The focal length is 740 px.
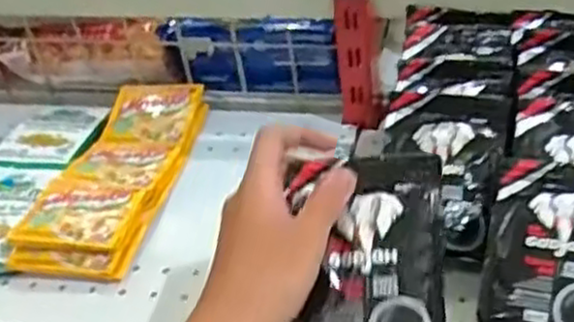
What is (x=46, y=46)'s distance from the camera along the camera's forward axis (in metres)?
0.805

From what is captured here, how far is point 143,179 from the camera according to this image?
2.142 ft

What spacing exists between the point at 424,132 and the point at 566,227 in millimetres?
132

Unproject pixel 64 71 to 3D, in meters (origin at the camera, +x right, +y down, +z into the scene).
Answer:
(-0.233, -0.095, 0.801)

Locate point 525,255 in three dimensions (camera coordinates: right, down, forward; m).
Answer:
(0.154, 0.061, 0.464)

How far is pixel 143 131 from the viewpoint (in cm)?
72.7

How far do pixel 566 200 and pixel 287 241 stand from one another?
0.677 feet

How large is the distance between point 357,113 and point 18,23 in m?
0.376

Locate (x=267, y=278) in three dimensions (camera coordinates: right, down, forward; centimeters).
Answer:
(-1.0, 6.0, 38.0)

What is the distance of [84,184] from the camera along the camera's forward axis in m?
0.646

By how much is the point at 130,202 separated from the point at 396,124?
0.746 ft

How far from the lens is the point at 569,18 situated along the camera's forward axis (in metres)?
0.621

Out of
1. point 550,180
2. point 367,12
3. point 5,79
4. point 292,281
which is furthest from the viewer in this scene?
point 5,79

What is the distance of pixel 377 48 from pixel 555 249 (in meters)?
0.274

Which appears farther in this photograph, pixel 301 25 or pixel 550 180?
pixel 301 25

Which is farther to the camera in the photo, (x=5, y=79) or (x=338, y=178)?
(x=5, y=79)

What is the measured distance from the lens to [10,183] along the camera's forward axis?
675 millimetres

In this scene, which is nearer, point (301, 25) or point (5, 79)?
point (301, 25)

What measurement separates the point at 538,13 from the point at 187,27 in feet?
1.083

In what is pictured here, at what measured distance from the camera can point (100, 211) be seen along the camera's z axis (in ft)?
1.978

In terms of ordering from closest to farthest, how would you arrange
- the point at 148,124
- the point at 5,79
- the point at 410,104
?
the point at 410,104, the point at 148,124, the point at 5,79

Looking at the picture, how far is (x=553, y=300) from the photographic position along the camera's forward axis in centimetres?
44.8

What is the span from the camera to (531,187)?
1.619ft
